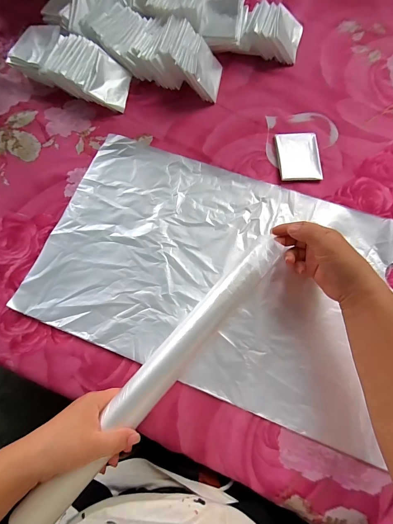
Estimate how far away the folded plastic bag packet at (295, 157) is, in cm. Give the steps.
Edge pixels: (276, 156), (319, 156)
True size ≈ 6.7 cm
Size in pixels = 319 - 276 = 43 px
Focal length ≈ 270 px
Depth = focal length · true size / size in pixels = 270 · 6.7 / 43 = 42.1 cm
